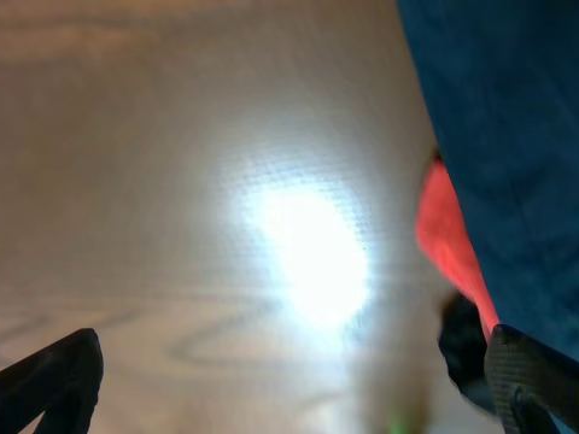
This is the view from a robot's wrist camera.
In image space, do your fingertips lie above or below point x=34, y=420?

Above.

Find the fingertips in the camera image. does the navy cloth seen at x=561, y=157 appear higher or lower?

Higher.

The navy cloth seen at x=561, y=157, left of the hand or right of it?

Right.

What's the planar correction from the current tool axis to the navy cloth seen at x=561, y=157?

Right 12.3cm; up 2.2cm.

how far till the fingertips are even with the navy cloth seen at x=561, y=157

10.1cm.

